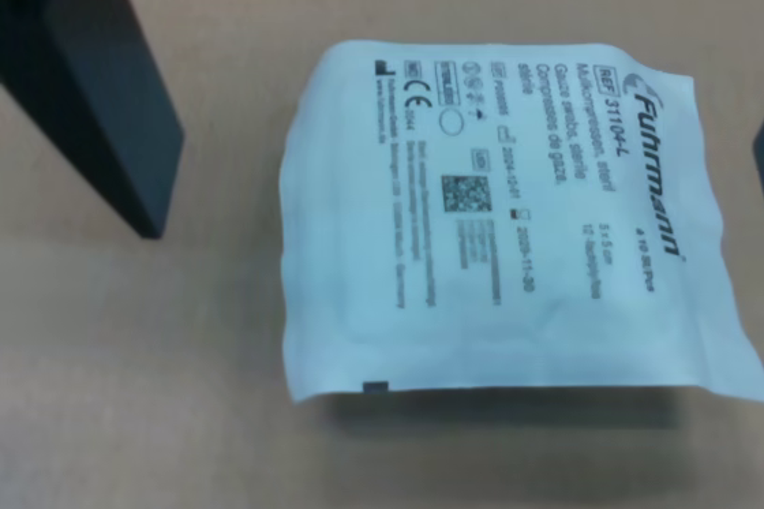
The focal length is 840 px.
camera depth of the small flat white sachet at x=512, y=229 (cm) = 14.2
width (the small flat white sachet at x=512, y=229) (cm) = 8.4
